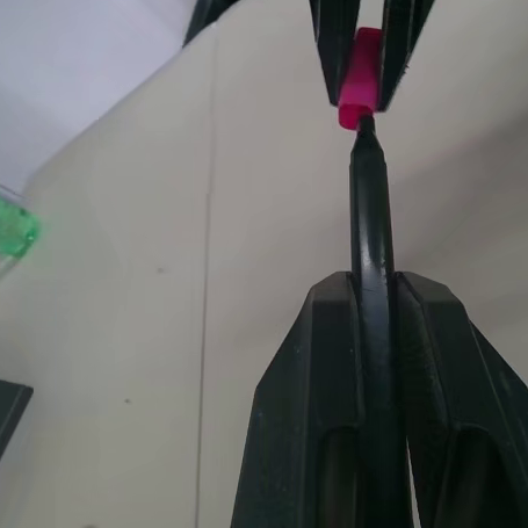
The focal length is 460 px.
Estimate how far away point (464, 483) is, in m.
0.061
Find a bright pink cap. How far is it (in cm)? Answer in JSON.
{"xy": [357, 101], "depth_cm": 11.3}
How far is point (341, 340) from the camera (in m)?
0.070
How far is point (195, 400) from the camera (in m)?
0.262
